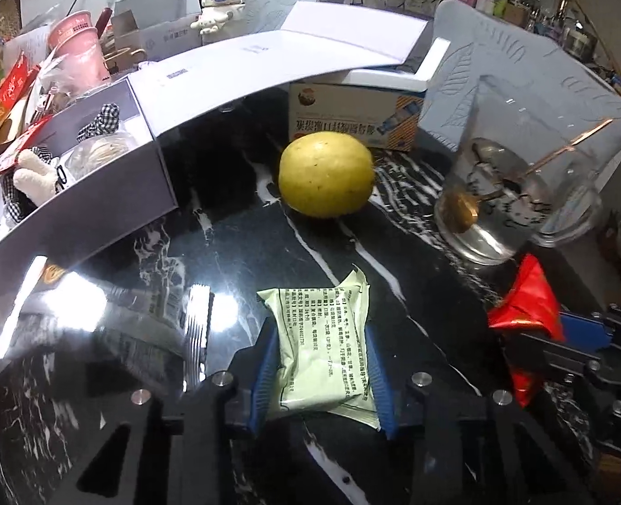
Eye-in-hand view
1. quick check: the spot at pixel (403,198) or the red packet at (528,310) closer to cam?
The red packet at (528,310).
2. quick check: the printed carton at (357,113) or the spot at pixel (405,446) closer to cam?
The spot at pixel (405,446).
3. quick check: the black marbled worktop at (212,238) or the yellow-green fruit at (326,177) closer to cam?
The yellow-green fruit.
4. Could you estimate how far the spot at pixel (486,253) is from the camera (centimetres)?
16.0 centimetres.
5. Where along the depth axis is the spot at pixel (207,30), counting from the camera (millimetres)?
416 millimetres.
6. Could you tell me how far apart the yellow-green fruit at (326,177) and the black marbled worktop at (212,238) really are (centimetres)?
8.2 centimetres.
